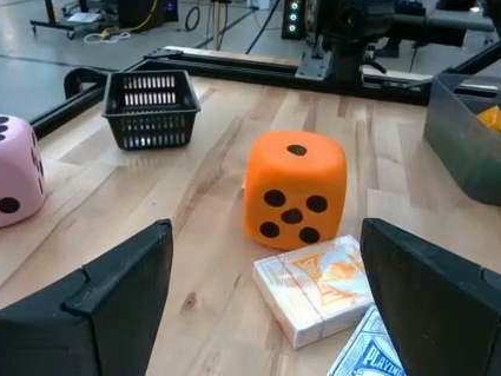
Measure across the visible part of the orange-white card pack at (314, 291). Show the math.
True span ≈ 6.8 cm
Edge pixels: (303, 249), (327, 337)
Span in the image = sqrt((327 - 303)^2 + (337 - 249)^2) = 91 px
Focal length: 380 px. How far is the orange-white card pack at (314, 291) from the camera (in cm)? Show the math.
Distance = focal length * true span / span in the image = 380 * 6.8 / 91 = 28.4 cm
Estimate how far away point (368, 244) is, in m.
0.10
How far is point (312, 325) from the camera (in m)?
0.25
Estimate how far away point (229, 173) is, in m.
0.43
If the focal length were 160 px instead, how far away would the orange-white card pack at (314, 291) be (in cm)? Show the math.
Distance = focal length * true span / span in the image = 160 * 6.8 / 91 = 12.0 cm
